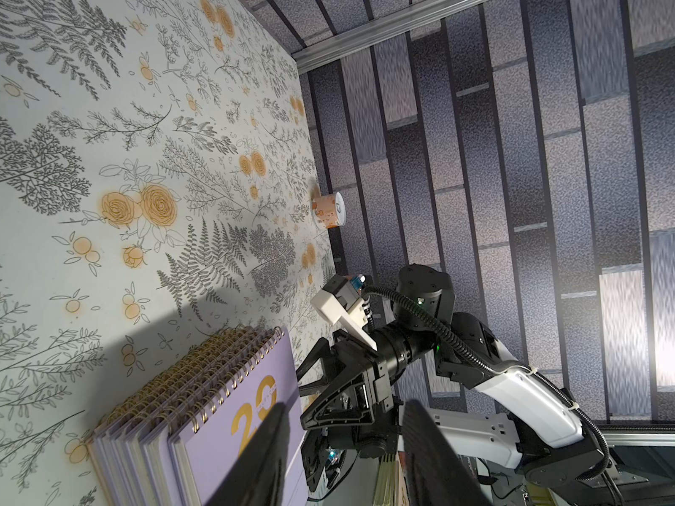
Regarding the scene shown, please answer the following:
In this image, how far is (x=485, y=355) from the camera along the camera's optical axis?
357 millimetres

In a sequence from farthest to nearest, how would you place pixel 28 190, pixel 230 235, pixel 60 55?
pixel 230 235, pixel 60 55, pixel 28 190

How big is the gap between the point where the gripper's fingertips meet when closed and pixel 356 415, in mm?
241

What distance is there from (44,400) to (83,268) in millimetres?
83

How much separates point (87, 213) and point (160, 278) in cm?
7.7

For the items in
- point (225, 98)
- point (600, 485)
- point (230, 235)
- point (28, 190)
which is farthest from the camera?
point (600, 485)

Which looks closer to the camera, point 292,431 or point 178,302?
point 292,431

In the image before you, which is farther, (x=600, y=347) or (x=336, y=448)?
(x=600, y=347)

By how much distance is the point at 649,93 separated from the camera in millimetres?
579

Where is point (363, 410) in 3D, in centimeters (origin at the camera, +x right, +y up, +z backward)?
(2.8, -16.1, -30.9)

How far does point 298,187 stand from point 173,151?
0.32m

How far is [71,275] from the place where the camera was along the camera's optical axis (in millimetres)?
209

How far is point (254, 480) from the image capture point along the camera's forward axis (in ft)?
0.20

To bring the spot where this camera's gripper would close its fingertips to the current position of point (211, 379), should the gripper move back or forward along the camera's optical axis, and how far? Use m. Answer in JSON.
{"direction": "forward", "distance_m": 0.140}

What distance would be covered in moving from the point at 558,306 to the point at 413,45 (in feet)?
2.30

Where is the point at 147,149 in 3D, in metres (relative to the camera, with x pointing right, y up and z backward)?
(-0.186, 0.096, -0.282)

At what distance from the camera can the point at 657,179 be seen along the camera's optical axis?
1.949ft

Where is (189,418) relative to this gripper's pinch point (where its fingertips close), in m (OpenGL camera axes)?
(-0.105, -0.057, -0.104)

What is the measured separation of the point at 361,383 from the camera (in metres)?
0.30

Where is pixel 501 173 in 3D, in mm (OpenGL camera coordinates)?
(398, 181, -678)

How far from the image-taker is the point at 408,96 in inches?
28.18

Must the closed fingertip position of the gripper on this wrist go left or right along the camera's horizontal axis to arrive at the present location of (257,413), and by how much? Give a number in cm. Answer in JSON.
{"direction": "left", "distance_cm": 7.4}

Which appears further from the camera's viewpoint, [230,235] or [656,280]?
[656,280]

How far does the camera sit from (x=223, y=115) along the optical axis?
1.320 feet

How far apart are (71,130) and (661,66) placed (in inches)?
38.49

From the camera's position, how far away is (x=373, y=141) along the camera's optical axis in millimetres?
754

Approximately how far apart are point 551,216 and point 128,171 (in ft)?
2.63
